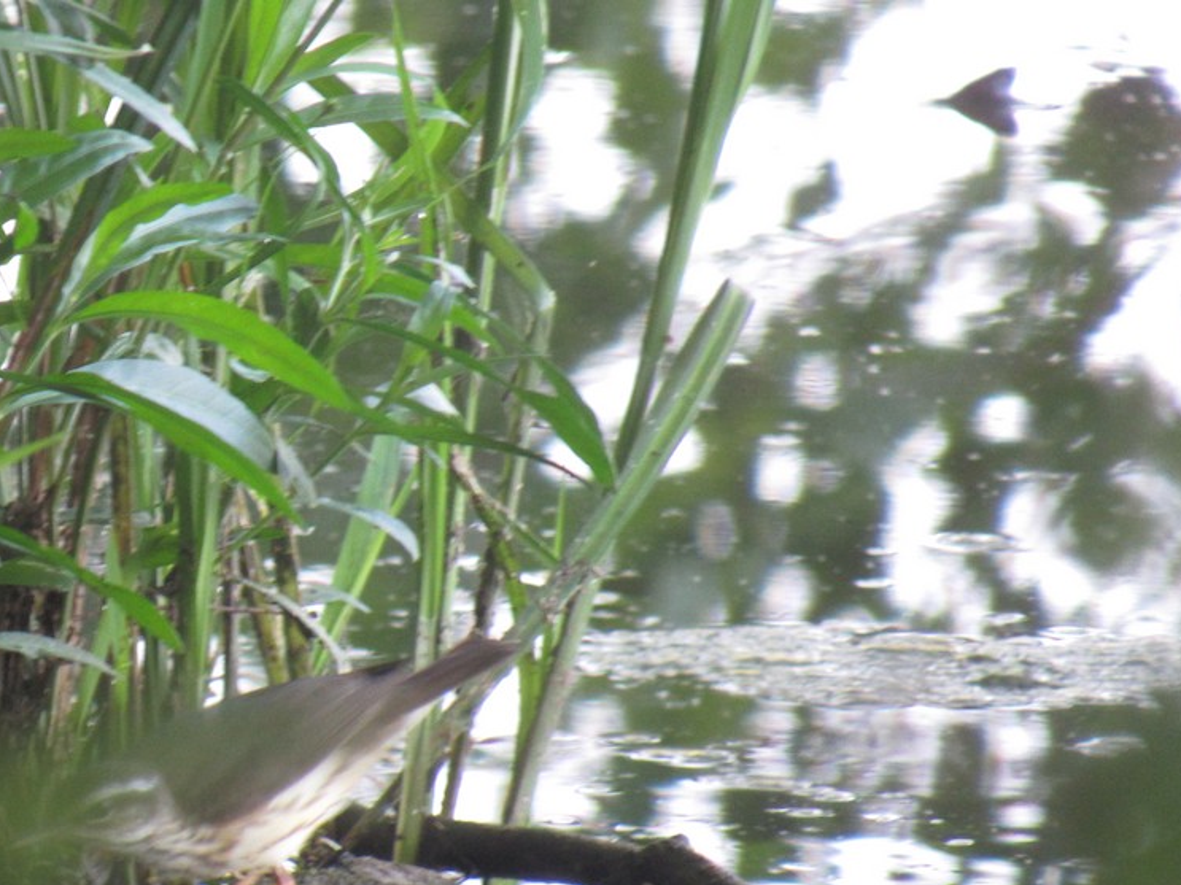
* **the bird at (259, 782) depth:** 98.0 cm.
